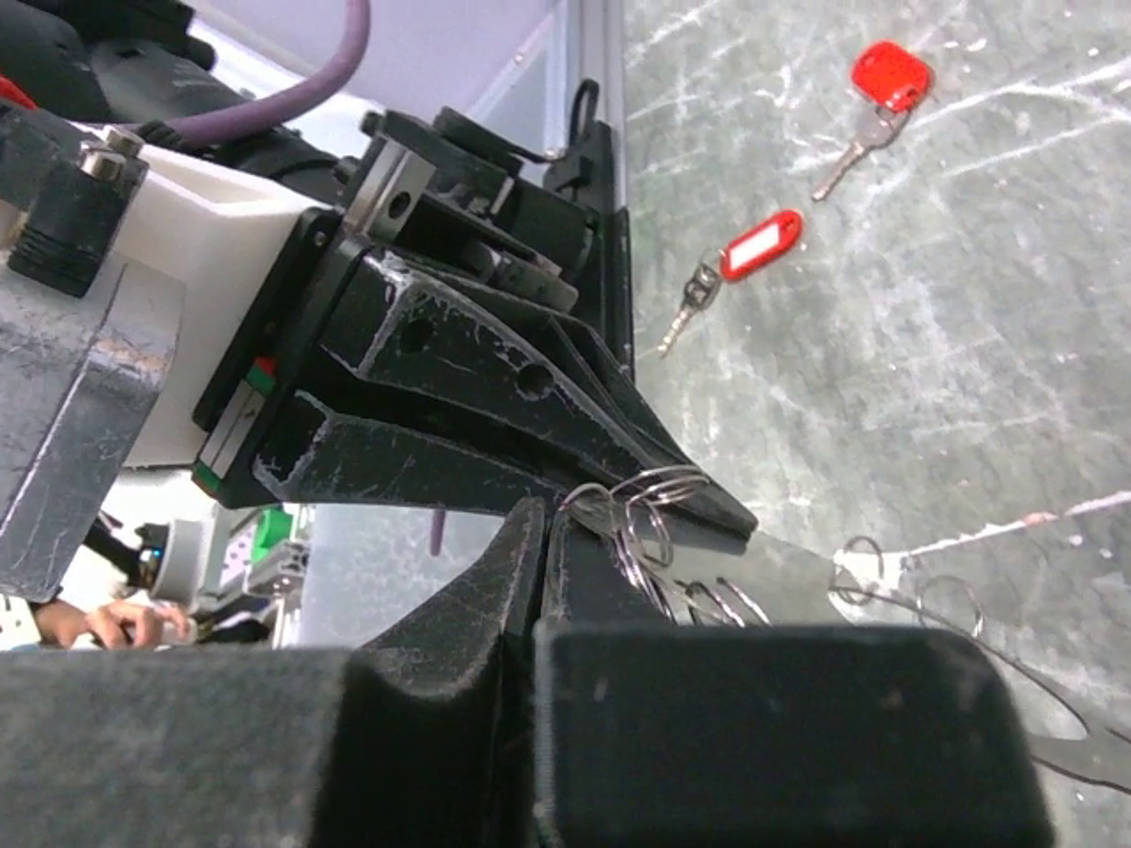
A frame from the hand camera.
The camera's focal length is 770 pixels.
The red tag near [893, 75] is roughly 2.3 centimetres across.
A straight line from the thin metal key near [882, 122] to the red tag near [893, 75] would be 2.1 centimetres long.
